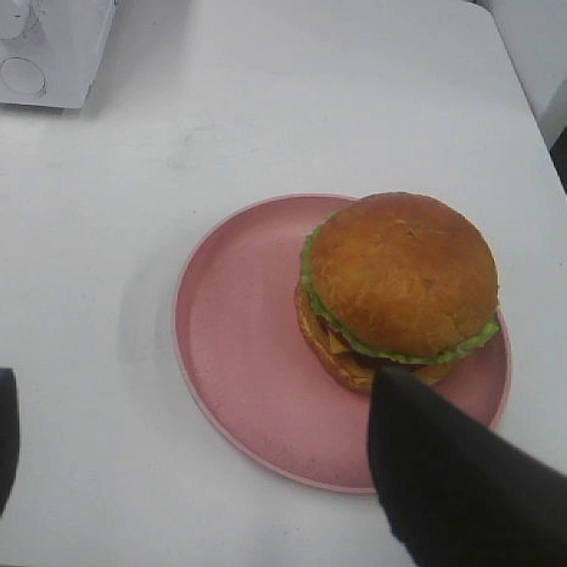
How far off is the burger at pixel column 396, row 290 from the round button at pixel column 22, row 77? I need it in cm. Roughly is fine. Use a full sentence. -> Between the round button at pixel column 22, row 77 and the burger at pixel column 396, row 290, the distance is 34 cm.
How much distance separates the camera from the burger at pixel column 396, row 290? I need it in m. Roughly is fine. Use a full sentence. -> Looking through the camera, the burger at pixel column 396, row 290 is about 0.32 m away.
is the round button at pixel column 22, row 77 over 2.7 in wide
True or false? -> False.
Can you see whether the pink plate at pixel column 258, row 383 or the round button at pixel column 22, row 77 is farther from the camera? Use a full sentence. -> Given the pink plate at pixel column 258, row 383 and the round button at pixel column 22, row 77, the farther one from the lens is the round button.
